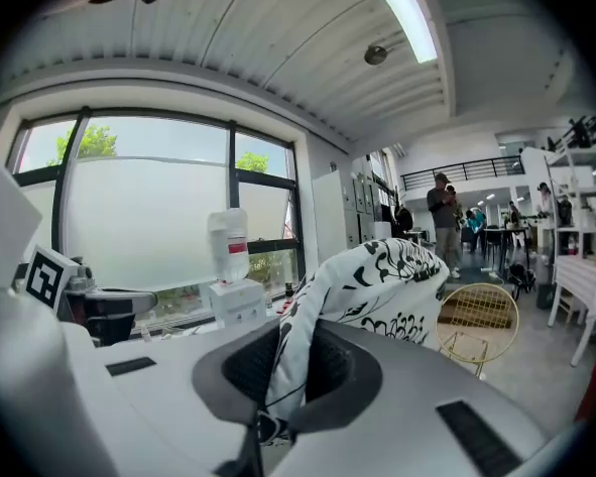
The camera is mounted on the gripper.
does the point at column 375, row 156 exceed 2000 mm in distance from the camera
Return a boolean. True
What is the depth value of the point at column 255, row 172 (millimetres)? Close to 1619 mm.
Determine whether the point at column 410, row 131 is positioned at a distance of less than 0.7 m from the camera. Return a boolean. False
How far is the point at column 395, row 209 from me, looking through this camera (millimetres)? I'd estimate 2517 mm.
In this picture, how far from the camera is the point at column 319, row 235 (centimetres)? That's 178.8 cm.
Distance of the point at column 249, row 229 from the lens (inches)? That's 65.2 in.
